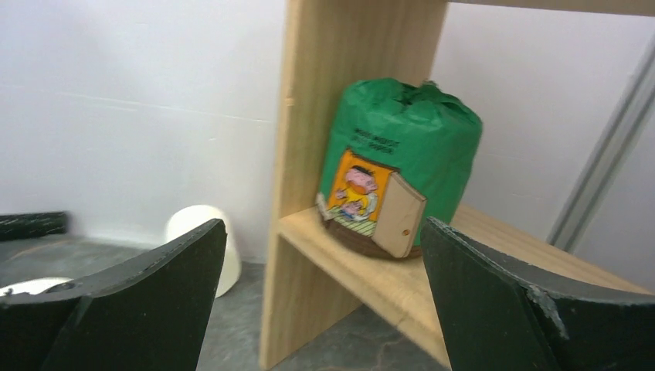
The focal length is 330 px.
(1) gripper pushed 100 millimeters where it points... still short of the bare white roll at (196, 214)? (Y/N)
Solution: Y
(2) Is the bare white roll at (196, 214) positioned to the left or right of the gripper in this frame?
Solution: Left for the bare white roll at (196, 214).
